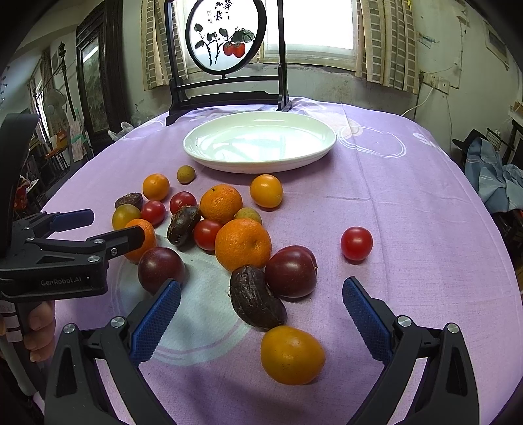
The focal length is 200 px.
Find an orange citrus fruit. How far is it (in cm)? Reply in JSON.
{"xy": [242, 242], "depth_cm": 14.4}
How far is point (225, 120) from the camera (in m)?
0.39
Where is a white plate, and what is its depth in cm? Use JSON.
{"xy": [258, 142], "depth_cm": 33.7}
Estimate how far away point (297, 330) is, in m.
0.11
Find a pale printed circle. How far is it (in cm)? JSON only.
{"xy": [206, 326], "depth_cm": 13.3}
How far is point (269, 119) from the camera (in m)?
0.39
